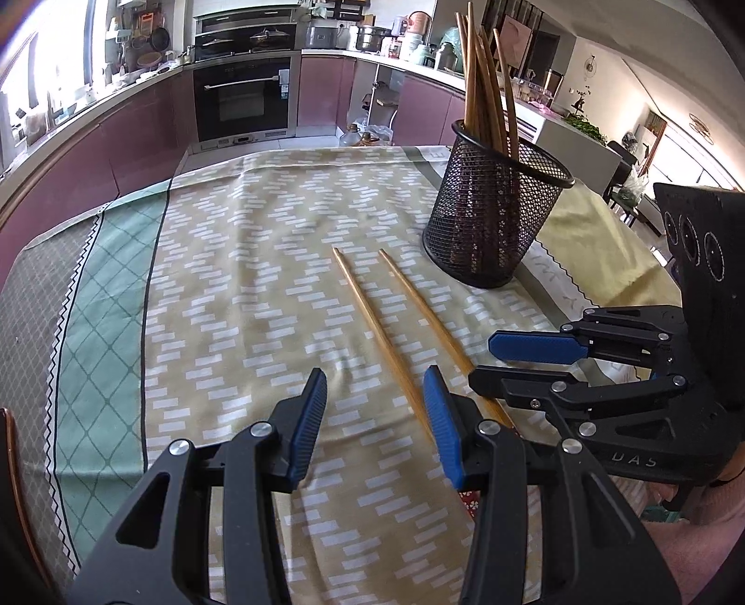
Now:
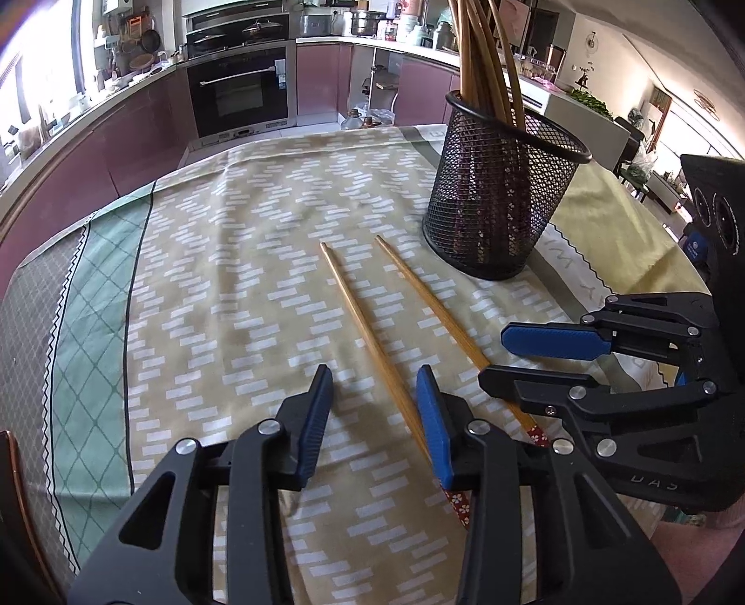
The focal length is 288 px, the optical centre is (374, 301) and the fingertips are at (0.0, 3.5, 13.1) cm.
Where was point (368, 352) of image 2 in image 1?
[376, 343]
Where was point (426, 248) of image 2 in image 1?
[426, 257]
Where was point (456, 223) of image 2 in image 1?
[453, 236]
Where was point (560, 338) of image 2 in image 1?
[542, 343]
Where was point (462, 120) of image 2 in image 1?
[464, 147]
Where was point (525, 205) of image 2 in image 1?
[514, 222]
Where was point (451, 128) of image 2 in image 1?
[454, 154]
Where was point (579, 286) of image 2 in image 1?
[561, 297]
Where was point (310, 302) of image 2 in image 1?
[324, 298]
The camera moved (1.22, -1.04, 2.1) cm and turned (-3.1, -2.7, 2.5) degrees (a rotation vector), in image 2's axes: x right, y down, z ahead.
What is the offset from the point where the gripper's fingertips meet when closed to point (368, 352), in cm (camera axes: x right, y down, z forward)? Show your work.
Same point in image 1: (376, 343)
Lens distortion: small
Without the rotation = (376, 343) rotated by (3.1, 2.7, -2.5) degrees = (391, 327)
Parallax in y = 327 - 352 = -25 px
Pixels from centre = 327 - 301 = 26 px
Depth = (focal length * move down - pixels from centre * move ahead) / parallax = (288 * (-1.04) - 26 * 2.1) / (-25) = (-299.52 - 54.6) / (-25) = -354.12 / (-25) = 14.2 cm
Right of the camera = (x - centre x) * depth / focal length = (368 - 374) * 14.2 / 288 = -0.3 cm
Down from the camera = (y - centre y) * depth / focal length = (352 - 301) * 14.2 / 288 = 2.5 cm
Offset = (right, down, depth) - fingertips = (-0.3, 2.5, 14.2) - (0.0, 3.5, 13.1) = (-0.3, -1.0, 1.1) cm
Would closing now pinch that exact spot? maybe
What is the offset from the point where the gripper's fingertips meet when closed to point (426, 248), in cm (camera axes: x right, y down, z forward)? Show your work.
Same point in image 1: (426, 257)
Lens distortion: small
Without the rotation = (426, 257) rotated by (3.1, 2.7, -2.5) degrees = (438, 238)
Parallax in x = 438 - 426 = 12 px
Pixels from centre = 438 - 374 = 64 px
Depth = (focal length * move right - pixels from centre * move ahead) / parallax = (288 * 1.22 - 64 * 2.1) / 12 = (351.36 - 134.4) / 12 = 216.96 / 12 = 18.1 cm
Right of the camera = (x - centre x) * depth / focal length = (426 - 374) * 18.1 / 288 = 3.3 cm
Down from the camera = (y - centre y) * depth / focal length = (248 - 301) * 18.1 / 288 = -3.3 cm
Offset = (right, down, depth) - fingertips = (3.3, -3.3, 18.1) - (0.0, 3.5, 13.1) = (3.3, -6.8, 5.0) cm
Would closing now pinch that exact spot? no
